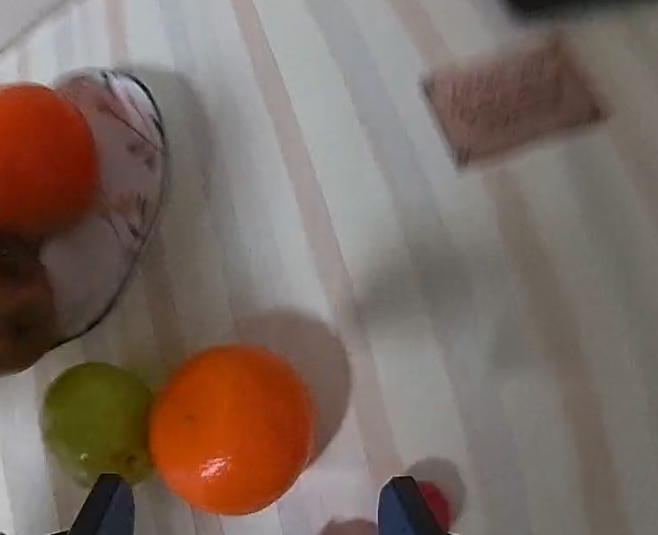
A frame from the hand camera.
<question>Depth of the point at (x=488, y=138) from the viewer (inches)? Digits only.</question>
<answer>8.7</answer>
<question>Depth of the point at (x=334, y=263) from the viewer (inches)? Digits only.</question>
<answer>8.9</answer>
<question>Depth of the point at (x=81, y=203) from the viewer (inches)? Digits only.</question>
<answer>9.4</answer>
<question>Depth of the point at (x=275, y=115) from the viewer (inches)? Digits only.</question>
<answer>10.0</answer>
